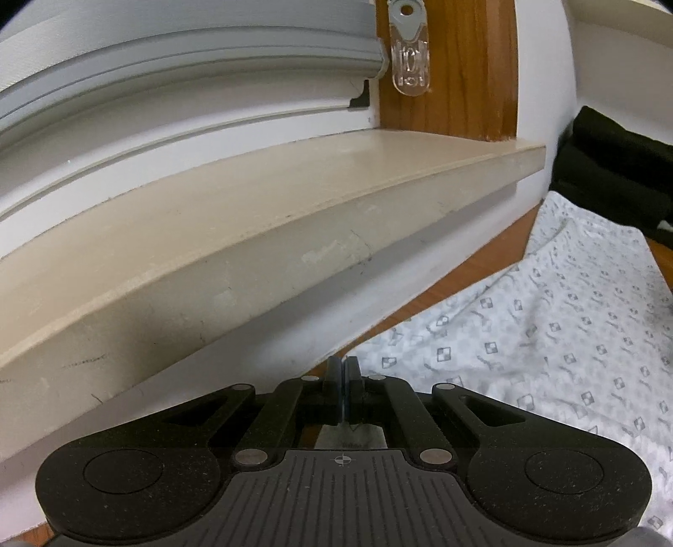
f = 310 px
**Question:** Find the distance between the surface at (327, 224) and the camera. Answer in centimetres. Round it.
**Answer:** 10cm.

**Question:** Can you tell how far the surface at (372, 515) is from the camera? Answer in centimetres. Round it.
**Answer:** 4cm.

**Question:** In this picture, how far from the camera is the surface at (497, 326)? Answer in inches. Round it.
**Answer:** 8in.

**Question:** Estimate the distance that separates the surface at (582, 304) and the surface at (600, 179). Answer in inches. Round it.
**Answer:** 14in.

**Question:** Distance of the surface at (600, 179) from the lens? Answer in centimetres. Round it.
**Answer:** 38cm.

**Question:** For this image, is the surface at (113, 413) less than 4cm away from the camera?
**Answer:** No.

